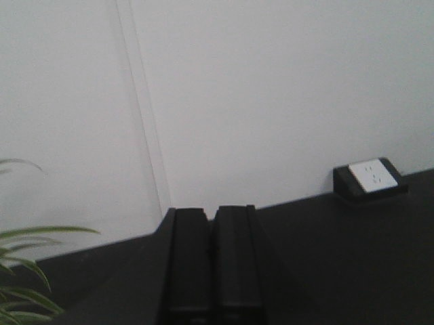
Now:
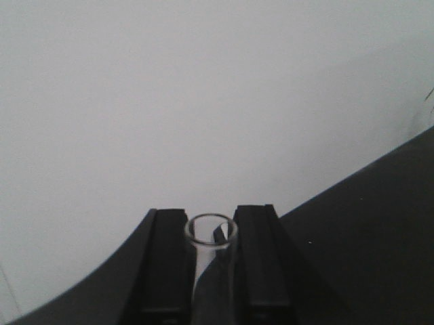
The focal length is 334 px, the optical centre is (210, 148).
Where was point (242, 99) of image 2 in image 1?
[399, 37]
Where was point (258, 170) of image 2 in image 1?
[398, 117]
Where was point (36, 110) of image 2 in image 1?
[202, 23]
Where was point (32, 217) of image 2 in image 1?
[186, 113]
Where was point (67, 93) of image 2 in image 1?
[228, 10]
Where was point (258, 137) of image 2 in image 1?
[408, 82]
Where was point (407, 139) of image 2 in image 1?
out of view
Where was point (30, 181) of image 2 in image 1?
[189, 84]
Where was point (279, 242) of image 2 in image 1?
on the gripper
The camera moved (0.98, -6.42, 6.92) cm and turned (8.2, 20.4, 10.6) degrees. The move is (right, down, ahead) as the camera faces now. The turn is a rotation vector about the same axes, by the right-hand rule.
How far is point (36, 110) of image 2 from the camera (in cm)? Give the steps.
In image 1: (202, 23)
Lens distortion: small
Corrected for the turn = (202, 23) rotated by (-8.2, -20.4, -10.6) degrees = (60, 82)
Parallax in y = 82 - 110 = -28 px
Pixels from centre = 82 - 148 = -66 px
Depth = (focal length · move down - pixels from centre · move ahead) / parallax = (334 · (-6.42) - (-66) · 6.92) / (-28) = (-2144.28 - (-456.72)) / (-28) = -1687.56 / (-28) = 60.3 cm
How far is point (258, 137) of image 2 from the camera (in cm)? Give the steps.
In image 1: (408, 82)
Lens distortion: small
Corrected for the turn = (408, 82) rotated by (-8.2, -20.4, -10.6) degrees = (260, 116)
Parallax in y = 116 - 137 = -21 px
Pixels from centre = 116 - 148 = -32 px
Depth = (focal length · move down - pixels from centre · move ahead) / parallax = (334 · (-6.42) - (-32) · 6.92) / (-21) = (-2144.28 - (-221.44)) / (-21) = -1922.84 / (-21) = 91.6 cm
